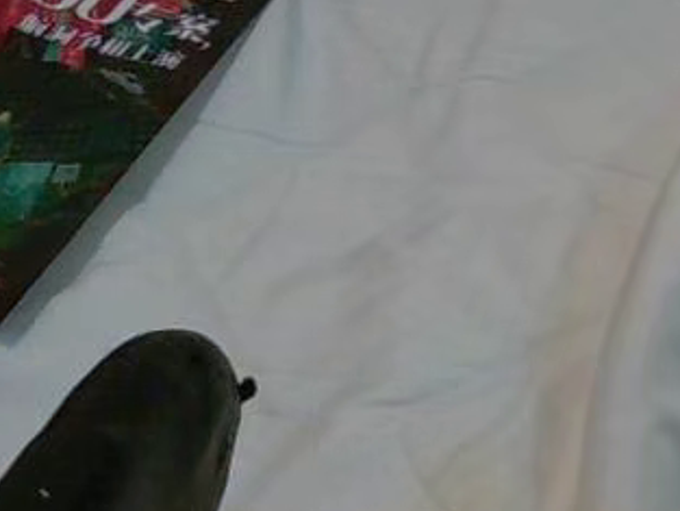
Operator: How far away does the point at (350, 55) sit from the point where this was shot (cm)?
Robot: 30.6
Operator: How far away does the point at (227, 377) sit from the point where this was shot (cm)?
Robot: 10.4
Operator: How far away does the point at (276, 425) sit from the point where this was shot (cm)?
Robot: 21.4
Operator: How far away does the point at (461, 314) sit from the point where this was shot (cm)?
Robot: 22.5
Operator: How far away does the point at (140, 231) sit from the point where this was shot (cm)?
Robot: 26.3
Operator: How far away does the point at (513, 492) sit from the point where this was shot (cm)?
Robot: 18.9
